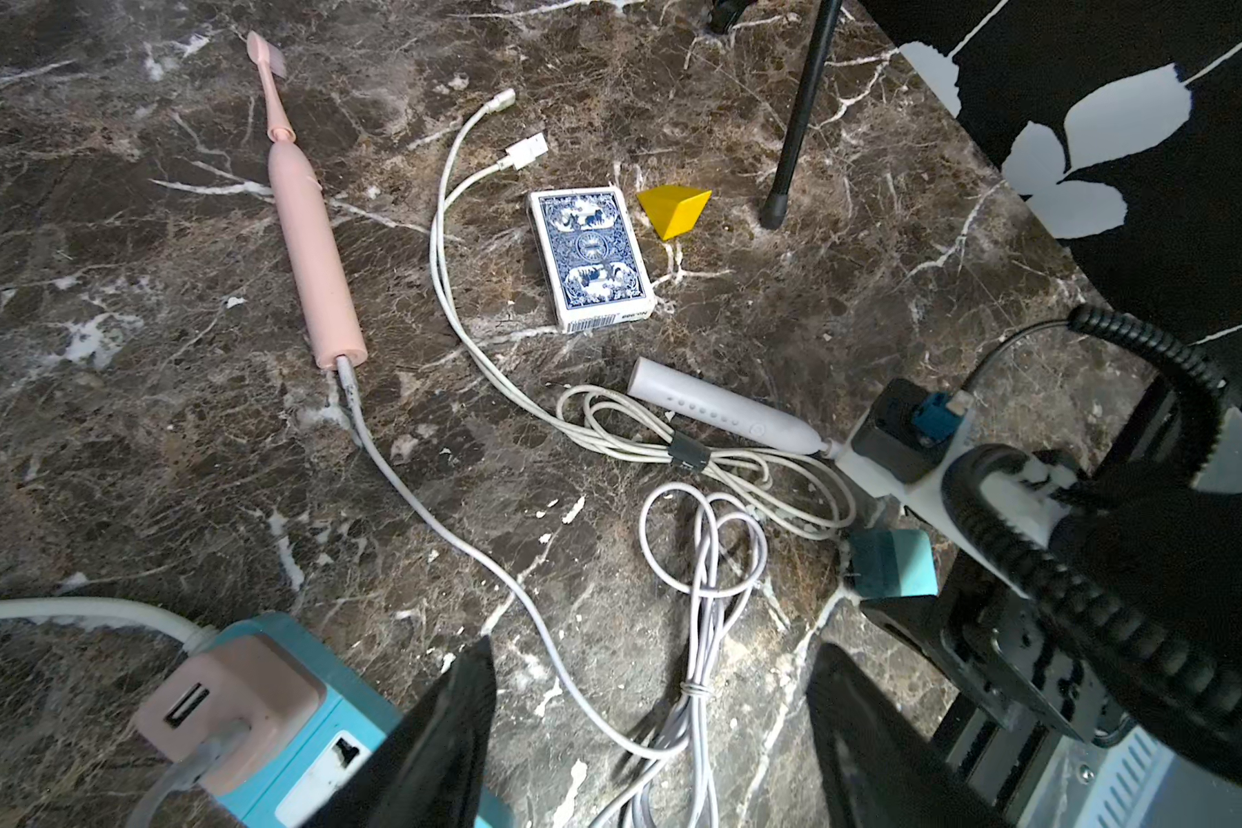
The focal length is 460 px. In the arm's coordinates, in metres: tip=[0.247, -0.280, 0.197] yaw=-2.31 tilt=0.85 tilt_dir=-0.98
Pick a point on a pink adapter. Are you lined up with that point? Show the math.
Pink adapter: pixel (230, 698)
Going straight down, the gripper lands at: (556, 613)
Gap right in the picture ≈ -0.116 m
Gap up in the picture ≈ -0.020 m
Picture right, in the arm's axes = (cos(yaw), sin(yaw)) = (cos(-2.31), sin(-2.31)) = (-0.674, -0.739)
Picture up, in the arm's axes = (-sin(yaw), cos(yaw)) = (0.739, -0.674)
Move = gap right · picture right + gap up · picture up = -0.116 · (-0.674, -0.739) + (-0.020) · (0.739, -0.674) = (0.063, 0.099) m
New position = tip + move = (0.247, -0.280) + (0.063, 0.099) = (0.310, -0.181) m
Length of the move = √(0.063² + 0.099²) = 0.117 m
Lined up (within 0.02 m)? 0.117 ≥ 0.02, so no
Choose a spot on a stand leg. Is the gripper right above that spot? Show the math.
Stand leg: pixel (800, 121)
Going straight down, the gripper lands at: (556, 613)
Gap right in the picture ≈ 0.144 m
Gap up in the picture ≈ 0.304 m
Picture right, in the arm's axes = (cos(yaw), sin(yaw)) = (cos(-2.31), sin(-2.31)) = (-0.674, -0.739)
Picture up, in the arm's axes = (-sin(yaw), cos(yaw)) = (0.739, -0.674)
Move = gap right · picture right + gap up · picture up = 0.144 · (-0.674, -0.739) + 0.304 · (0.739, -0.674) = (0.128, -0.311) m
New position = tip + move = (0.247, -0.280) + (0.128, -0.311) = (0.375, -0.591) m
Length of the move = √(0.128² + (-0.311)²) = 0.336 m
Lined up (within 0.02 m)? 0.336 ≥ 0.02, so no
